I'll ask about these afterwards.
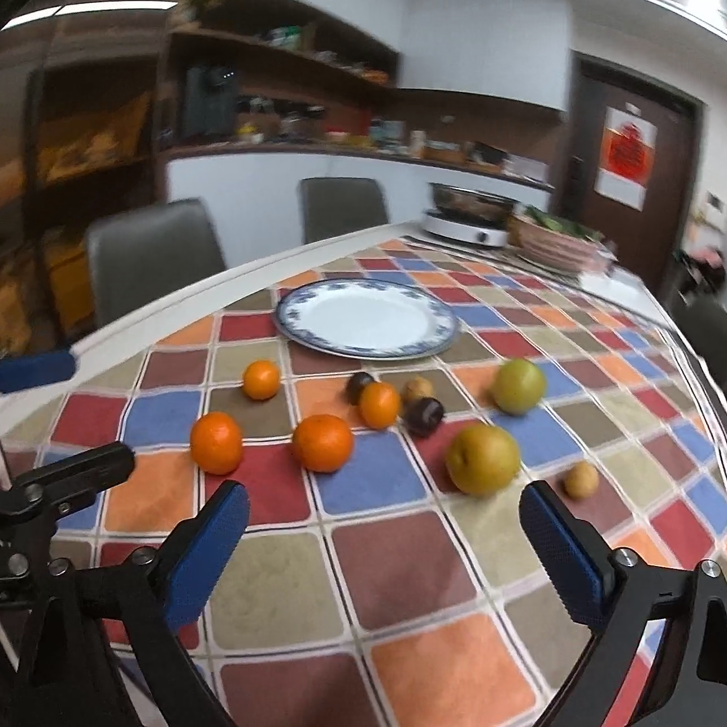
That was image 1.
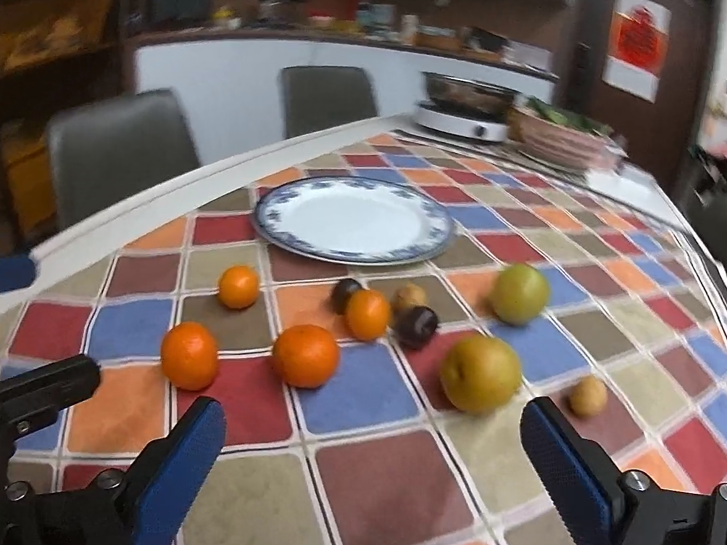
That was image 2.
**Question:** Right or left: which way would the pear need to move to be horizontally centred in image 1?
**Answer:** Left

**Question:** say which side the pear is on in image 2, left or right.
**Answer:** Right

